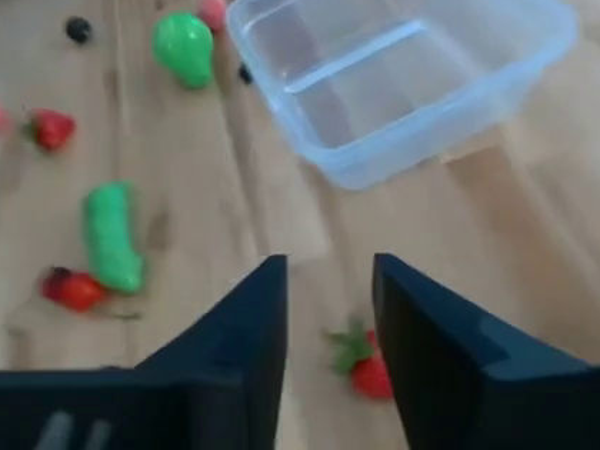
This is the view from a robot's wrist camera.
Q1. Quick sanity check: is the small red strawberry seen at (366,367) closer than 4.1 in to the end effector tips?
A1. No

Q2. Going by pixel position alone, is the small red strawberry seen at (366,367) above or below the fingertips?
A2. Below

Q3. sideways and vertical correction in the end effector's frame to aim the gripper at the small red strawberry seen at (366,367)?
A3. Right by 1.1 in / down by 4.4 in

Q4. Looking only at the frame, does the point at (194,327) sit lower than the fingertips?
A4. Yes

